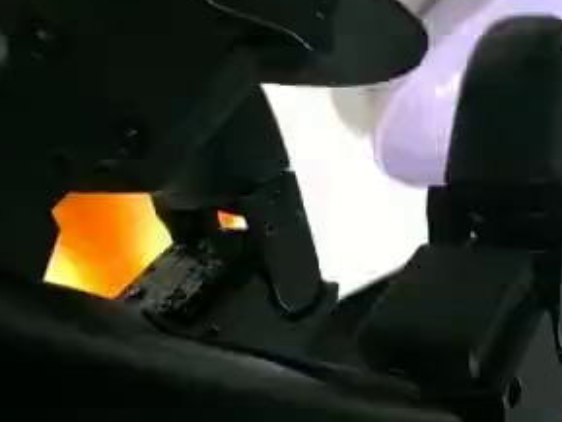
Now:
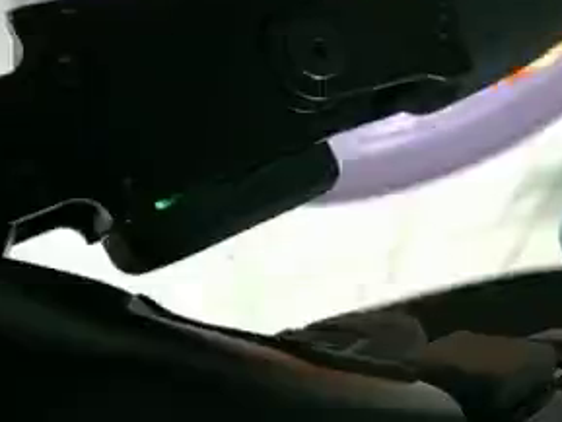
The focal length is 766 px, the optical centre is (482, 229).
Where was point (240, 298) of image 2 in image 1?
[403, 242]
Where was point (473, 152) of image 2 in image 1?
out of view
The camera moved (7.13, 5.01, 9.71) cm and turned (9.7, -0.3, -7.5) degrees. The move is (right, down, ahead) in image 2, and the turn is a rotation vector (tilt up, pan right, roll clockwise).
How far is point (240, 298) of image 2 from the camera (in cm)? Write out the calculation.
Match in image 1: (403, 242)
Lens distortion: small
With the camera's turn undone = (403, 242) rotated by (-9.7, 0.3, 7.5) degrees = (396, 362)
Parallax in x = 396 - 240 = 156 px
Pixels from centre = 396 - 482 = -86 px
Depth = (focal length × move right - pixels from centre × move ahead) / parallax = (766 × 7.13 - (-86) × 9.71) / 156 = (5461.58 - (-835.06)) / 156 = 6296.64 / 156 = 40.4 cm
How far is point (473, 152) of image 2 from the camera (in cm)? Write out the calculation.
Match in image 1: out of view, so can't triangulate
Depth by eye ≈ 31.9 cm
